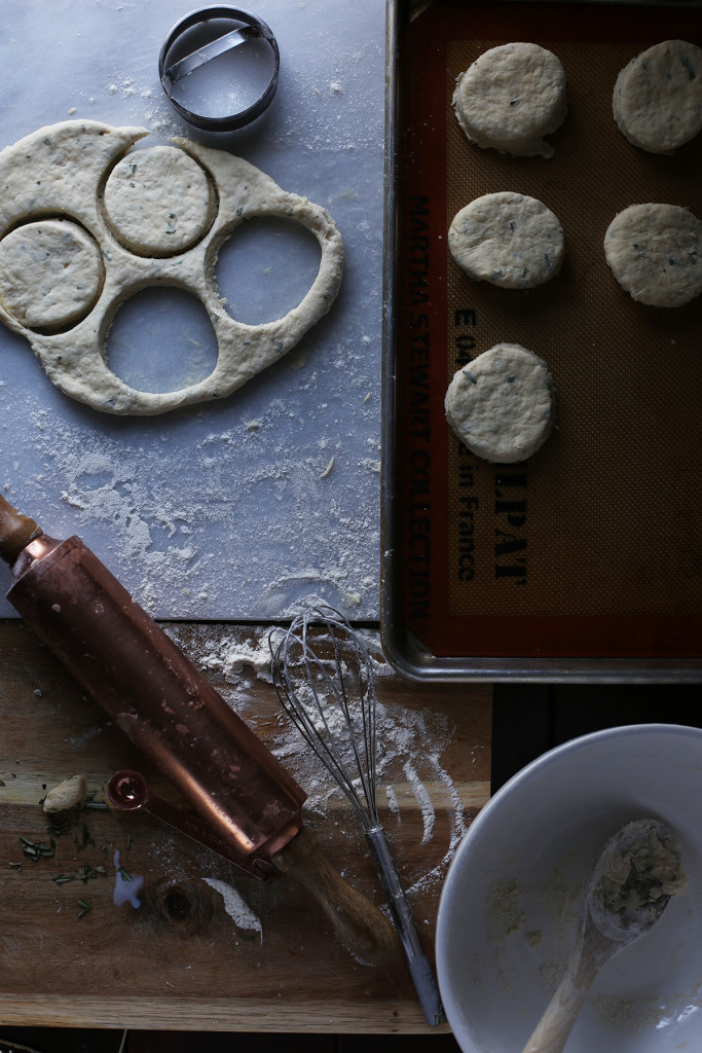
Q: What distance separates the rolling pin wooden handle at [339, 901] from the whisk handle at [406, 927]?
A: 5.4 cm.
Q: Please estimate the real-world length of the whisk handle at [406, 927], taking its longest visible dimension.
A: 12.7 cm.
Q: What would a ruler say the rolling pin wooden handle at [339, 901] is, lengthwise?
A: 9.2 cm.
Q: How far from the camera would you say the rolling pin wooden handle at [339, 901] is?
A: 74.9 cm.
